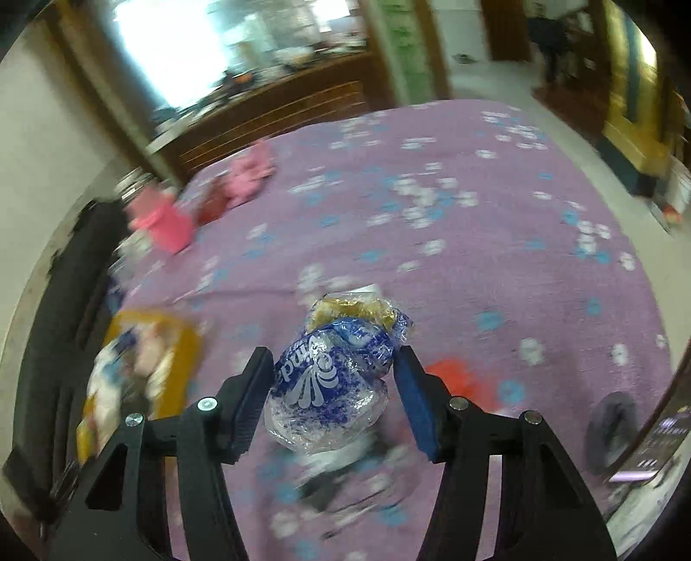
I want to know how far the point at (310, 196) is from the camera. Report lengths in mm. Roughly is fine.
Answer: 397 mm.
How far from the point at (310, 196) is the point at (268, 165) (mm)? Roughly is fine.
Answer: 173 mm.
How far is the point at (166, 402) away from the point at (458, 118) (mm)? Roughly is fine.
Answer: 660 mm.
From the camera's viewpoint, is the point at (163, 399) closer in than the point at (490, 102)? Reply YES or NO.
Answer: YES.
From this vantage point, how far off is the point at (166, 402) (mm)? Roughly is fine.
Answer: 249 mm.
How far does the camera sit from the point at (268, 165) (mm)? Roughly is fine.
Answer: 495 mm.
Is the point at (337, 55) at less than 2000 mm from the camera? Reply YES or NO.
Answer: YES.
